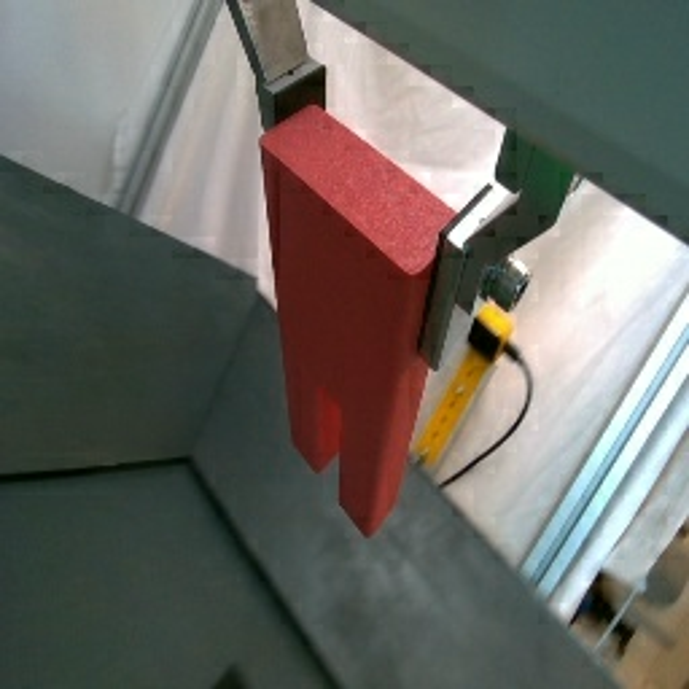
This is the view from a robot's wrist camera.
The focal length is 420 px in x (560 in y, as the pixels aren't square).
<question>Please tell me the depth of the spot at pixel (52, 545) as seen from the camera. Tell me briefly.</question>
<answer>Roughly 335 millimetres.</answer>
<question>What is the depth value of the spot at pixel (235, 100)? Tell me briefly.</question>
<answer>About 866 millimetres.</answer>
<question>which one closer to camera, the spot at pixel (329, 480) or the spot at pixel (493, 283)? Tell me briefly.</question>
<answer>I'd say the spot at pixel (493, 283).</answer>
<question>Please estimate how far the spot at pixel (493, 283) lies from the spot at pixel (181, 666). Tell me briefly.</question>
<answer>Roughly 343 millimetres in a straight line.</answer>
<question>Distance from the spot at pixel (74, 82) to the spot at pixel (52, 545)? Tell me briefly.</question>
<answer>roughly 755 millimetres</answer>
<question>what is distance between the spot at pixel (235, 100) and the spot at pixel (329, 480)
Tell me briefly.</question>
<answer>Around 648 millimetres, point to point.</answer>
